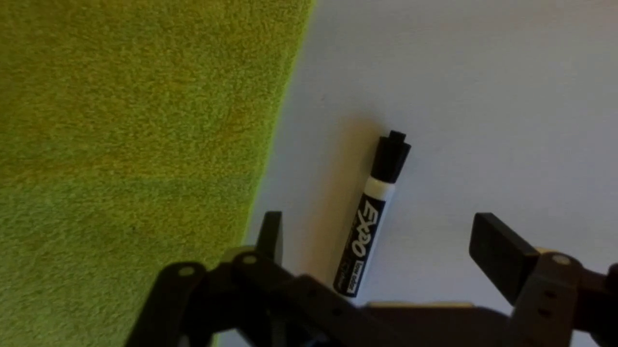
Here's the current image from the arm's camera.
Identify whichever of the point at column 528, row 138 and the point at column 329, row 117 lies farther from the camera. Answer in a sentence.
Of the point at column 528, row 138 and the point at column 329, row 117, the one sitting further away is the point at column 528, row 138.
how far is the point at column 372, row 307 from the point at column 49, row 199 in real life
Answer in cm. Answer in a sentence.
Measured in 3D, the distance from the point at column 49, row 199 to the point at column 372, row 307 is 17.1 centimetres.
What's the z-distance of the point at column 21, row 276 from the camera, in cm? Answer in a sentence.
The estimated depth of the point at column 21, row 276 from the camera is 19.0 centimetres.
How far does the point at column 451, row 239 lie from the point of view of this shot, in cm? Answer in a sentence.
Measured from the camera, the point at column 451, row 239 is 24.8 centimetres away.
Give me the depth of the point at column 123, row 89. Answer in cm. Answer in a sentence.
The image puts the point at column 123, row 89 at a depth of 17.1 centimetres.
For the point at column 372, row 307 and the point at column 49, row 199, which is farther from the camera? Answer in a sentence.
Between the point at column 49, row 199 and the point at column 372, row 307, the one that lies farther from the camera is the point at column 49, row 199.
